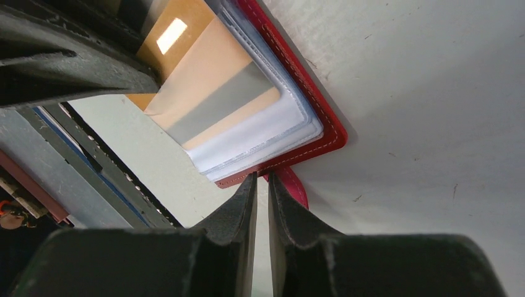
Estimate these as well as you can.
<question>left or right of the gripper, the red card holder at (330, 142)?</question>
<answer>right</answer>
